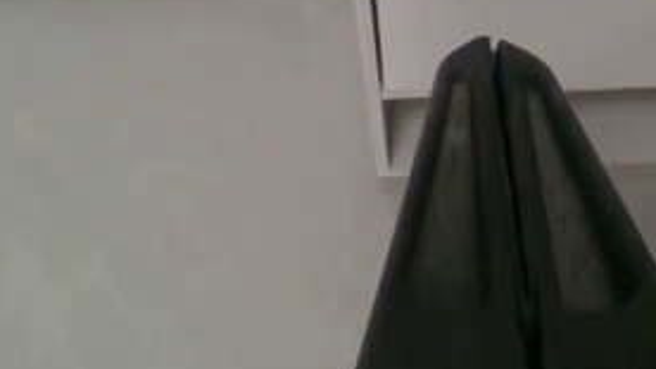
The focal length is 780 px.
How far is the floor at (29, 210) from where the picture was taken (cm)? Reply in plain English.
Along the camera's viewing axis, the floor at (29, 210) is 68.1cm out.

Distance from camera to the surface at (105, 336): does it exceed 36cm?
yes

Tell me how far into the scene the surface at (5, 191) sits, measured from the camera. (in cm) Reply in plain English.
Looking through the camera, the surface at (5, 191) is about 69.0cm away.

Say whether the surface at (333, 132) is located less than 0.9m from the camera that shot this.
yes

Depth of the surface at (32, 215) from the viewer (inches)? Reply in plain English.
The surface at (32, 215) appears at a camera distance of 26.7in.

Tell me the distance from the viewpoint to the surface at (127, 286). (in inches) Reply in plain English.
From the viewpoint of this photo, the surface at (127, 286) is 25.5in away.

